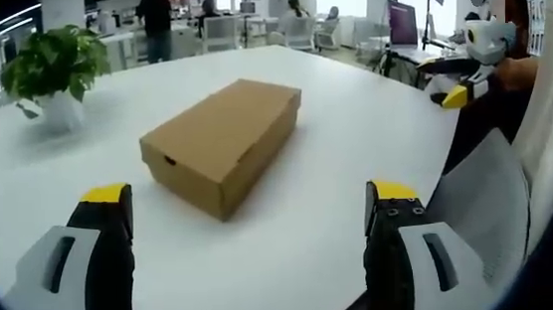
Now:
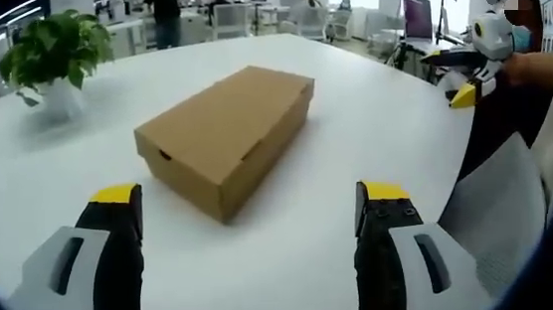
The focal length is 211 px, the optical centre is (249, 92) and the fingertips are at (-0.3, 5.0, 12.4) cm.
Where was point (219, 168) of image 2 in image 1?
[218, 170]
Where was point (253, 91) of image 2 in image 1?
[244, 103]
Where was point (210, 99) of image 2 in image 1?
[205, 111]
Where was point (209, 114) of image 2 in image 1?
[206, 125]
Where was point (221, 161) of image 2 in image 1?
[219, 164]
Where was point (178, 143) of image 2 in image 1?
[180, 150]
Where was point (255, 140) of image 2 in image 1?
[248, 145]
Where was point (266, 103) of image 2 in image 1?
[256, 113]
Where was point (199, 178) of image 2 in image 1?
[201, 178]
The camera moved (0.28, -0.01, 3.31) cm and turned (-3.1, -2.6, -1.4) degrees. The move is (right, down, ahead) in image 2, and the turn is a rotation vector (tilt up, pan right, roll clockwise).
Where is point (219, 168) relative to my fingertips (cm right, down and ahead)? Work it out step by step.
In image 1: (218, 170)
Lens distortion: too large to triangulate
Estimated depth: about 20.0 cm
Right of the camera: about -3.0 cm
Down from the camera: about 7.6 cm
Offset = (right, down, depth) - fingertips = (-3.0, 7.6, 20.0) - (-0.3, 5.0, 12.4) = (-2.7, 2.6, 7.6) cm
Would closing now pinch that exact spot? no
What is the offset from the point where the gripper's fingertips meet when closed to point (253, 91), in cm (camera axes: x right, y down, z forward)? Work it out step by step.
In image 1: (244, 103)
Lens distortion: small
Corrected for the turn = (244, 103) rotated by (3.1, 2.6, 1.4) degrees = (253, 92)
Shift in y = 92 - 91 = 1 px, too small to triangulate
Estimated depth: about 35.5 cm
Right of the camera = (x - centre x) * depth / focal length = (253 - 249) * 35.5 / 211 = 0.7 cm
Down from the camera = (y - centre y) * depth / focal length = (91 - 92) * 35.5 / 211 = -0.2 cm
Offset = (right, down, depth) - fingertips = (0.7, -0.2, 35.5) - (-0.3, 5.0, 12.4) = (1.0, -5.2, 23.1) cm
Would closing now pinch that exact spot? no
